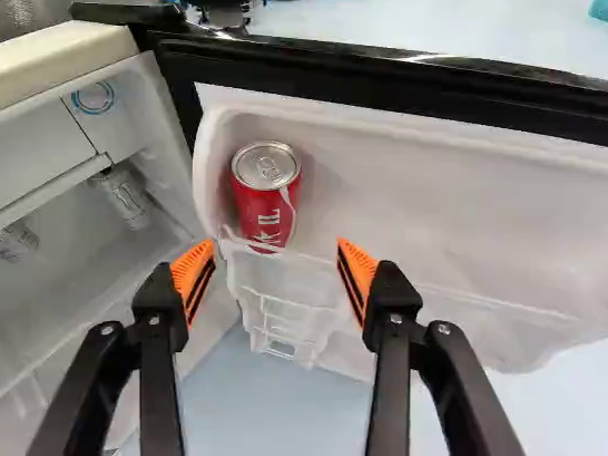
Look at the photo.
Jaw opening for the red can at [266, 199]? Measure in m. Approximately 0.053 meters.
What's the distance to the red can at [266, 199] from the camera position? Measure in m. About 0.201 meters from the camera.
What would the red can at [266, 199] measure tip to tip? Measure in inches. Looks like 3.7 inches.
